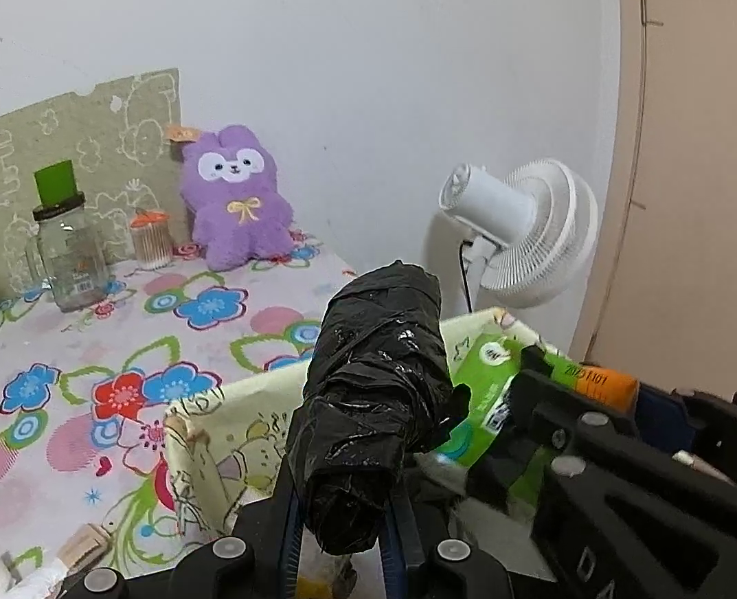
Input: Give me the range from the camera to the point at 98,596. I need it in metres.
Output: Approximately 0.05 m
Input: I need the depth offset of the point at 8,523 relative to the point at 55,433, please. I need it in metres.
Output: Approximately -0.08 m
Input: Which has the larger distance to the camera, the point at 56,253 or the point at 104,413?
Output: The point at 56,253
